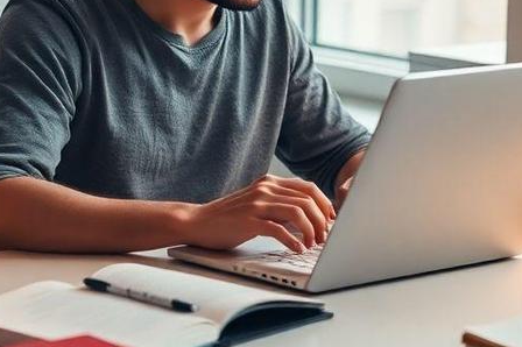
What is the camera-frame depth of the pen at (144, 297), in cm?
155.9
